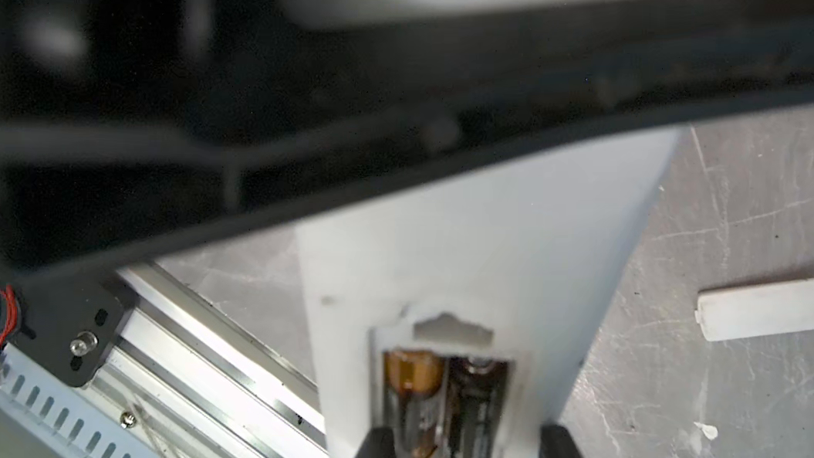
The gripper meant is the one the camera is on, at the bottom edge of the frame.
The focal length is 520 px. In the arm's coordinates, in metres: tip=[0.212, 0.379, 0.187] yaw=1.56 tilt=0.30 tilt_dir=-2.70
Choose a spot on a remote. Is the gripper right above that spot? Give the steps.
Remote: pixel (475, 252)
Where the gripper would land: (471, 453)
Offset right in the picture ~ 0.004 m
Offset up in the picture ~ 0.044 m
Picture right, in the arm's axes = (cos(yaw), sin(yaw)) = (cos(1.56), sin(1.56)) = (0.011, 1.000)
Picture up, in the arm's axes = (-sin(yaw), cos(yaw)) = (-1.000, 0.011)
Move = offset right * picture right + offset up * picture up = 0.004 * (0.011, 1.000) + 0.044 * (-1.000, 0.011) = (-0.044, 0.004) m
New position = tip + move = (0.212, 0.379) + (-0.044, 0.004) = (0.168, 0.383) m
Length of the move = sqrt((-0.044)**2 + 0.004**2) = 0.044 m
Lined up (within 0.02 m)? 0.044 >= 0.02, so no
